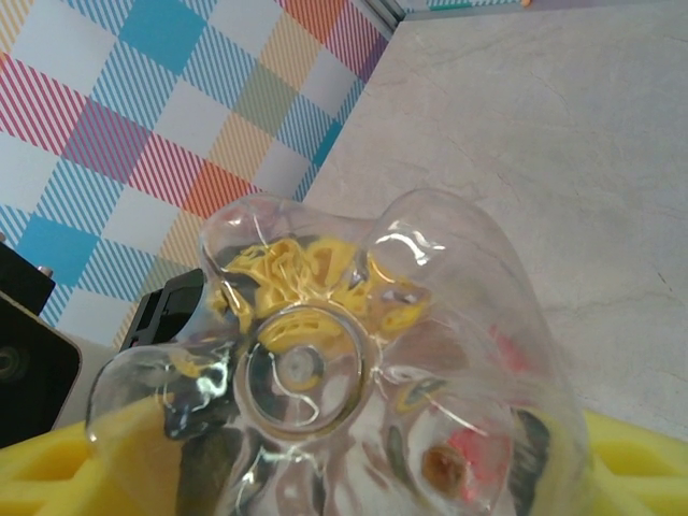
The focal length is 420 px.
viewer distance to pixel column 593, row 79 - 43.1 cm
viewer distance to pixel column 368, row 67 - 76.7 cm
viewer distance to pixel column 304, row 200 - 72.2 cm
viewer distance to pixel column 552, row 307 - 38.7 cm
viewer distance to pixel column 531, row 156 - 45.1 cm
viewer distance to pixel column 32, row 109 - 52.0 cm
